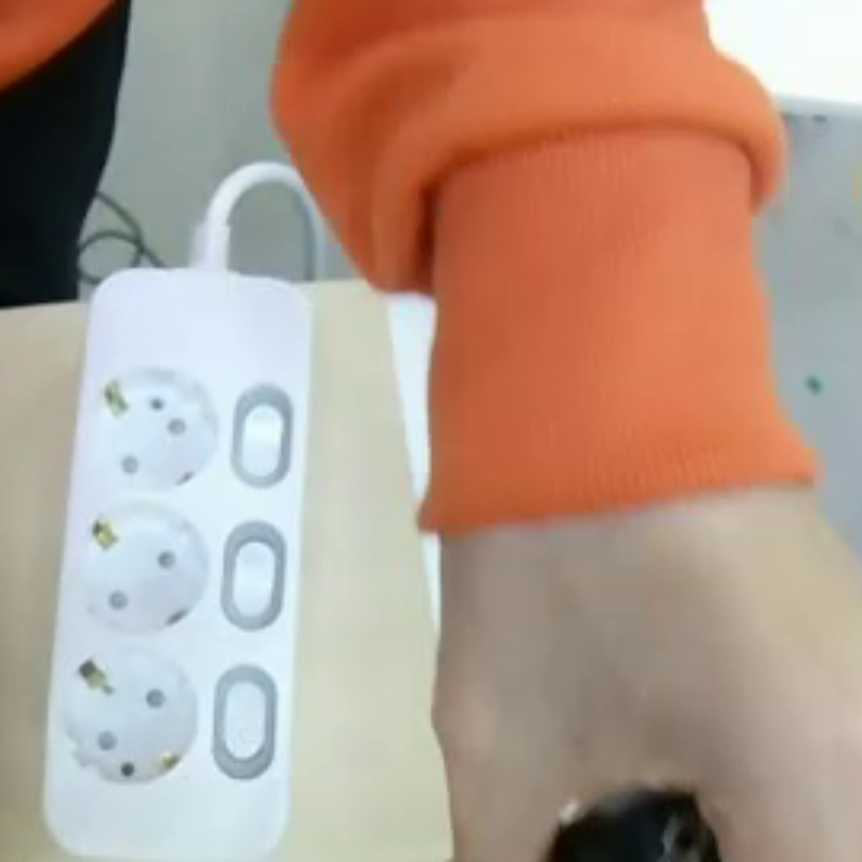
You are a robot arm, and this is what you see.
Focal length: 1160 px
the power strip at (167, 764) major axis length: 17.6 cm.
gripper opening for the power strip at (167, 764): 6.7 cm.
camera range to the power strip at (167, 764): 31.4 cm.
